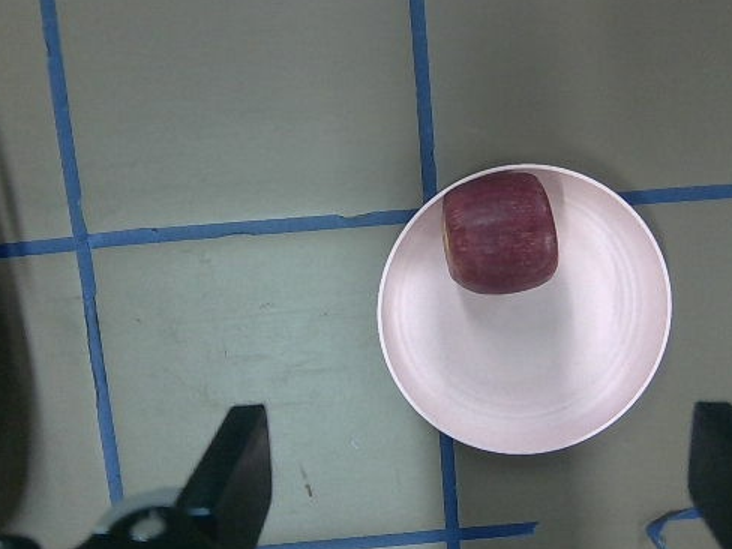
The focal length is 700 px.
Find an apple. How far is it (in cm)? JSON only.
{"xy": [500, 243], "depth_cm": 40.3}
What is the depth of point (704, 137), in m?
0.480
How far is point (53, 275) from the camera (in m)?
0.474
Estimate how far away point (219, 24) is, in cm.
45.5
